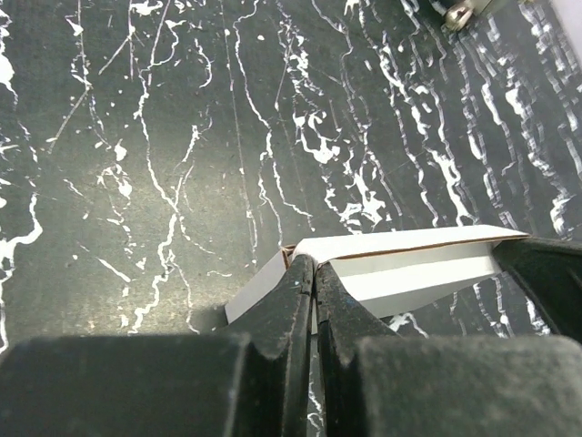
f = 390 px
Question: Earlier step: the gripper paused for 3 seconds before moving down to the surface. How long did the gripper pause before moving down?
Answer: 3 seconds

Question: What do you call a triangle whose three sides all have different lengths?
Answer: A scalene triangle

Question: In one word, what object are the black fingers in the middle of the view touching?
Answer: Box

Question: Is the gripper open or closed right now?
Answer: The gripper is closed.

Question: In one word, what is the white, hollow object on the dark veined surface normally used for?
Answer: Storage

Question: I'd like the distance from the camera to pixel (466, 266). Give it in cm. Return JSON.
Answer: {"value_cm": 19.0}

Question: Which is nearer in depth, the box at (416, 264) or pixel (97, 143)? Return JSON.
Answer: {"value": "box at (416, 264)"}

